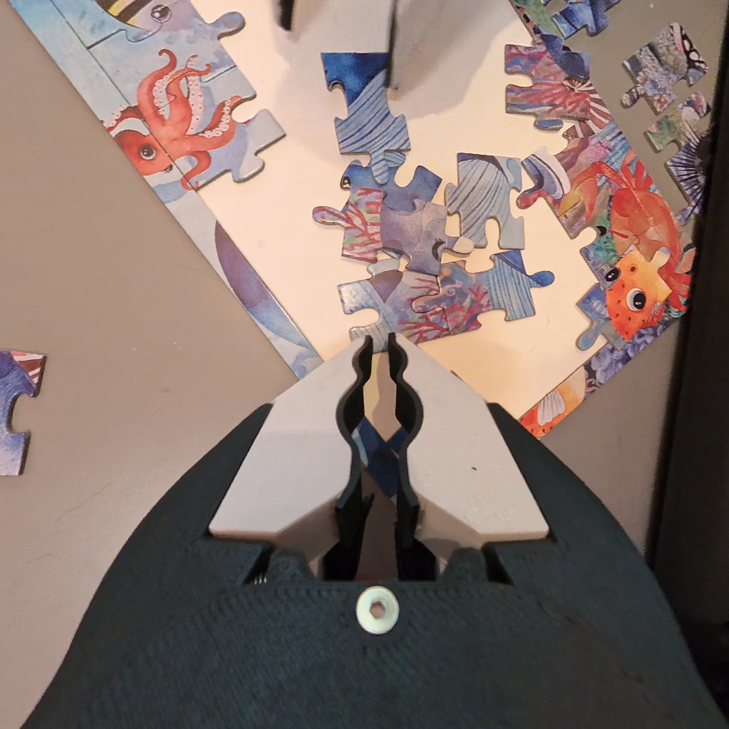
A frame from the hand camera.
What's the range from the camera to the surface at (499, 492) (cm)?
It's about 6.8cm away.
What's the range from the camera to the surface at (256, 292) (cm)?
Maybe 14.9cm.
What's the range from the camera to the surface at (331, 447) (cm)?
About 8.1cm.
